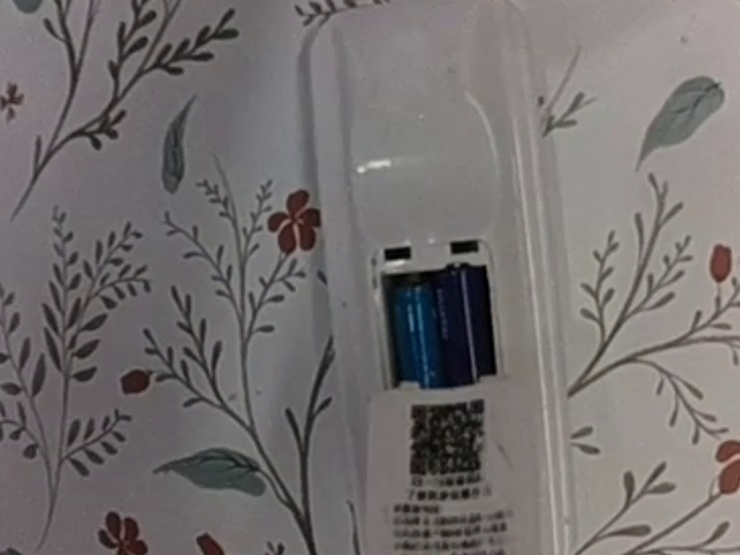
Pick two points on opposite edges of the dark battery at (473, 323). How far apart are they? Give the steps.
True size ~ 1.0 cm
Edges: (441, 327), (492, 322)
Size in the image = sqrt((492 - 441)**2 + (327 - 322)**2) = 51 px
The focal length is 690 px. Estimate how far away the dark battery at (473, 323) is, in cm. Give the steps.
Distance = focal length * true size / size in the image = 690 * 1.0 / 51 = 13.5 cm
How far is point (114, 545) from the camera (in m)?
0.17
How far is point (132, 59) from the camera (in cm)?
16.8
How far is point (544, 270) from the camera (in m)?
0.15
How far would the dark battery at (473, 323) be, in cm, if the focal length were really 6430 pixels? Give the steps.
Distance = focal length * true size / size in the image = 6430 * 1.0 / 51 = 126.1 cm
